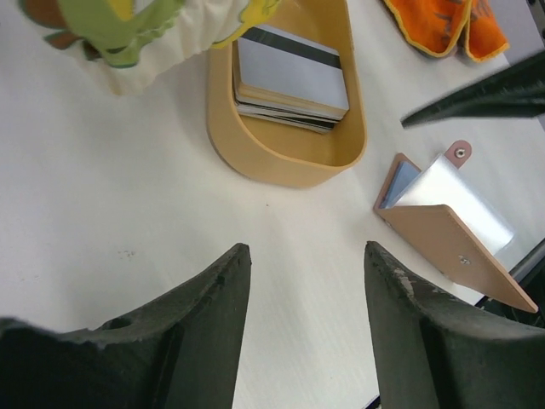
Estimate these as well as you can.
Prompt: Along the approach vector, what's the offset from the TCP to the orange patterned cloth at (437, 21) in inches? Just the number.
Response: 14.5

Prompt: distance left right from fingers to the tan oval shallow dish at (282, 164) in inches?
Response: 0.6 to the left

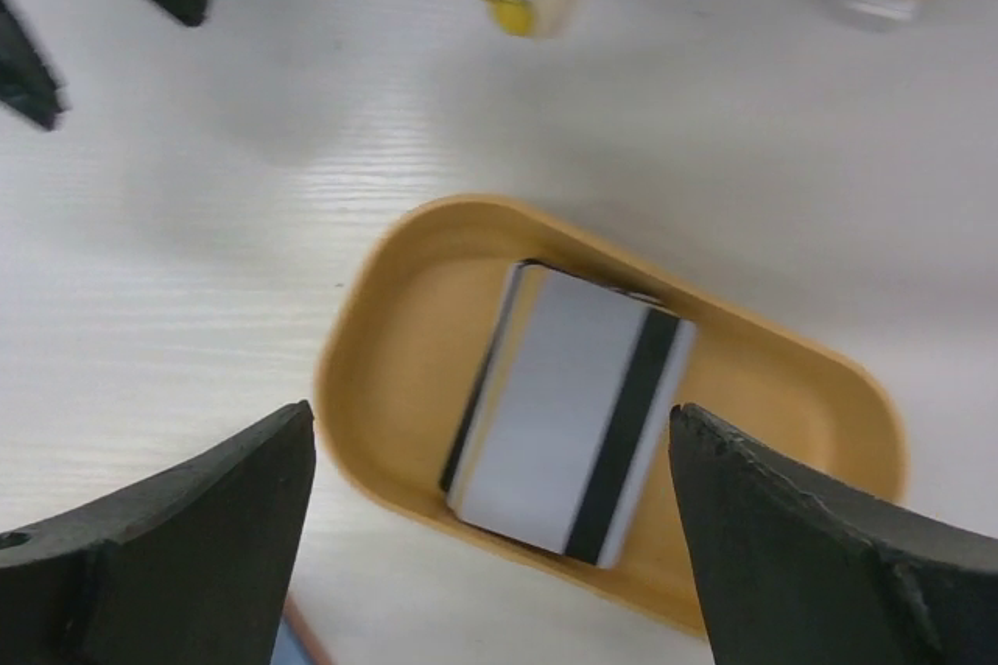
Prompt: Along the approach vector, what's the offset from the TCP to the tan oval shallow dish at (768, 380) in inches? Just the number.
Response: 2.6

Prompt: distance left right from fingers to the tan oval shallow dish at (768, 380) in inches?
Response: 4.1 to the right

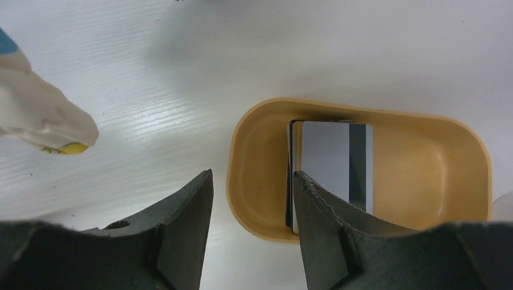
Prompt: Along the approach vector, what's the offset from the TCP to the tan oval shallow dish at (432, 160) in inches? Just the number.
Response: 2.0

Prompt: distance left right from fingers to the tan oval shallow dish in inches?
Response: 6.1 to the right

